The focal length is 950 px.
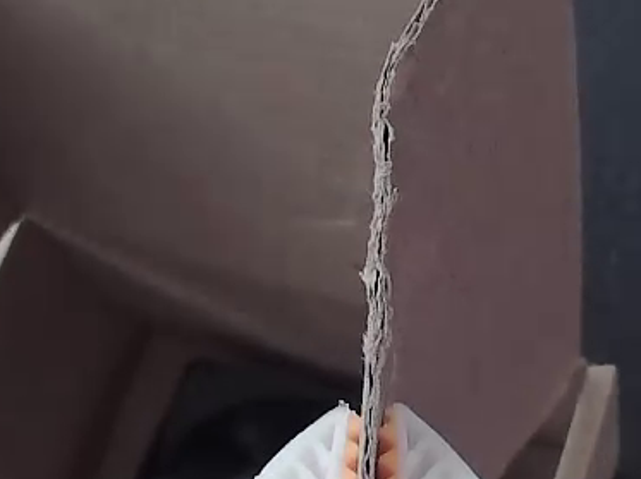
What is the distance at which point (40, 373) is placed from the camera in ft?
0.946

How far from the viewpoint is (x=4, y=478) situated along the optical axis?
0.275m

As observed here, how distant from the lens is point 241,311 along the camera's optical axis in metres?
0.281

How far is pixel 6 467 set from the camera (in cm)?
27.5

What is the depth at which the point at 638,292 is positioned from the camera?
0.972 ft

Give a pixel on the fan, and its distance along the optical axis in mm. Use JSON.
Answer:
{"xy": [201, 471], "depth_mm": 294}

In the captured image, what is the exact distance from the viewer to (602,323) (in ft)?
0.969

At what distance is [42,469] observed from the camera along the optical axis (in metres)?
0.291

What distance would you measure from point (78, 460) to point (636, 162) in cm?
22.1

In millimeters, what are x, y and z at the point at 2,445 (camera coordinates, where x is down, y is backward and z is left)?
(63, -274, 99)

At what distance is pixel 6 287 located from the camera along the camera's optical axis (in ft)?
0.885

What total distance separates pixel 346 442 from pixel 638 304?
0.604ft

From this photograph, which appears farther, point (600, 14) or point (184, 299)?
point (600, 14)

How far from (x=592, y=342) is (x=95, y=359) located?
16.5 centimetres

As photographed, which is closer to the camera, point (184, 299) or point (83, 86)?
point (83, 86)

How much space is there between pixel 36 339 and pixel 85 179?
63 mm

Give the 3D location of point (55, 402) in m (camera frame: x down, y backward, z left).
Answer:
(0.053, -0.296, 0.087)

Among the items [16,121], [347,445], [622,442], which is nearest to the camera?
[347,445]
